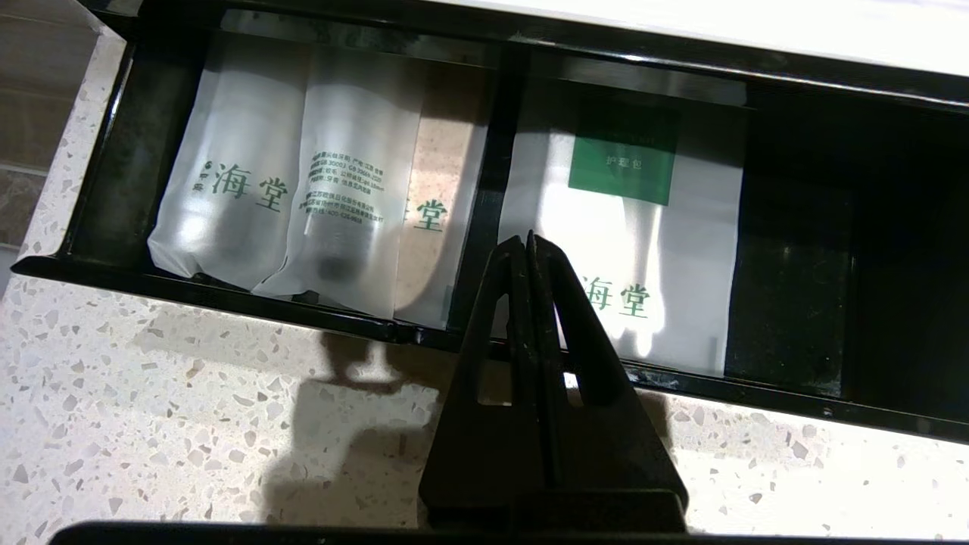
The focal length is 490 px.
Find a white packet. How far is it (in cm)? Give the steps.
Pixel: (216, 237)
Endpoints: (179, 148), (297, 171)
Span in the image = √((297 - 179)² + (171 - 148)²) = 120 px
Actual span ≈ 3.4 cm
Depth = focal length · actual span / span in the image = 490 · 3.4 / 120 = 13.9 cm
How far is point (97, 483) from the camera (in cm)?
15.0
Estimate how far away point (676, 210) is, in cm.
14.1
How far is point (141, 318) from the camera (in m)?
0.16
